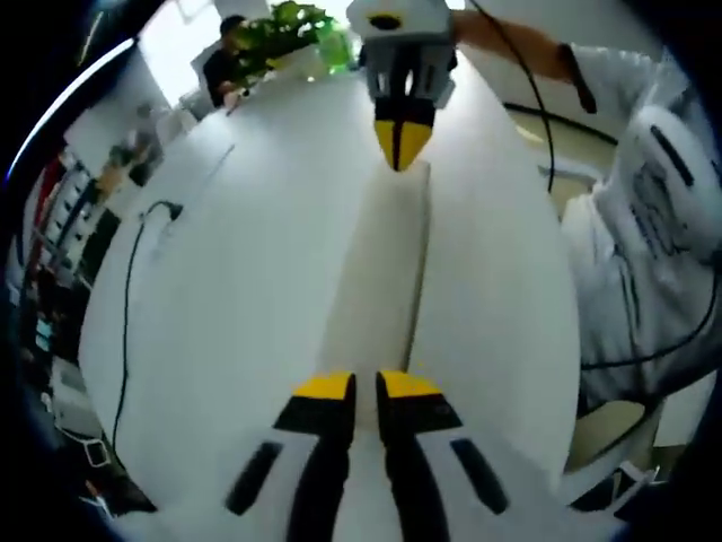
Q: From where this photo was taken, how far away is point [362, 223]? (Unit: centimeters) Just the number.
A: 22.7
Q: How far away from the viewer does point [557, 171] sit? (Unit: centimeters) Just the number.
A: 32.1
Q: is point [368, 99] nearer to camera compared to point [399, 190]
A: No
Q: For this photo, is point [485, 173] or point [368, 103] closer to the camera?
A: point [485, 173]
